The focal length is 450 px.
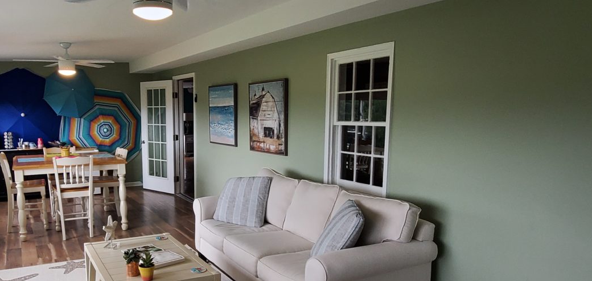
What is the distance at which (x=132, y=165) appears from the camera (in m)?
7.79

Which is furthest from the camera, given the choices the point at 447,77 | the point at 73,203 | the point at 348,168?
the point at 73,203

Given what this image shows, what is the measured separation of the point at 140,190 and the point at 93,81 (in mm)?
2046

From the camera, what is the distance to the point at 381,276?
279 cm

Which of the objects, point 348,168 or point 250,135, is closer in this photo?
point 348,168

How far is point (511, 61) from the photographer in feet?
9.19

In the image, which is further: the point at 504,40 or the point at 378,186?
the point at 378,186

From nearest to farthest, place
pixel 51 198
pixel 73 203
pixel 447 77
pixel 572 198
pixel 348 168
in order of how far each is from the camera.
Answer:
pixel 572 198
pixel 447 77
pixel 348 168
pixel 51 198
pixel 73 203

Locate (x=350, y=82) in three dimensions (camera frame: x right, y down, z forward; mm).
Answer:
(399, -453, 3886)

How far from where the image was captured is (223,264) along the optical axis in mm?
3507

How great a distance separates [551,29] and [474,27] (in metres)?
0.42

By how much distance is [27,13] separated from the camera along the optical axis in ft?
11.4

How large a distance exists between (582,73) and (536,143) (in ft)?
1.29

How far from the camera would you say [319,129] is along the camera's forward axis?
4181 millimetres

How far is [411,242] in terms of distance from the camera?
2961mm

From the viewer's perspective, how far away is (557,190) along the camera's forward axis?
262 centimetres

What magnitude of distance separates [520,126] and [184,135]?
5338 mm

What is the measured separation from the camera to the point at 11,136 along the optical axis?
21.9 feet

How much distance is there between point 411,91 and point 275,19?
1.29 meters

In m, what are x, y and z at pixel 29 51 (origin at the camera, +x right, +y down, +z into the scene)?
(-3.60, -1.22, 5.63)

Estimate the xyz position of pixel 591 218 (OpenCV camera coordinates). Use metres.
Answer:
(1.39, 0.39, 2.49)

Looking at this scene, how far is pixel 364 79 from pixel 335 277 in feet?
5.76

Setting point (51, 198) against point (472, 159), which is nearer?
point (472, 159)
